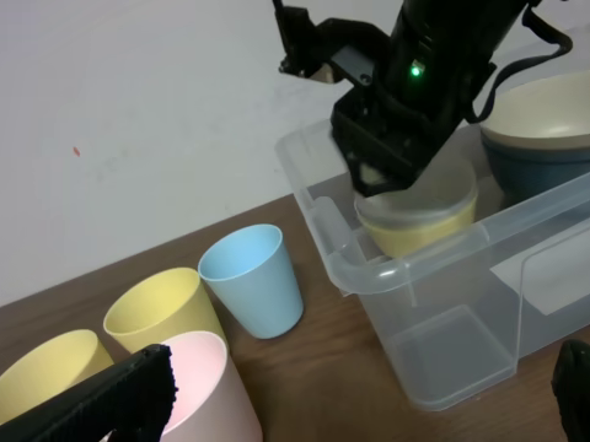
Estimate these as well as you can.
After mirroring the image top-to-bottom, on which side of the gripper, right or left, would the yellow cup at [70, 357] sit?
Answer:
left
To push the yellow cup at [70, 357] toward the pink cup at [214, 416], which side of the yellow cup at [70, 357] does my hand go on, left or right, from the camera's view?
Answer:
left
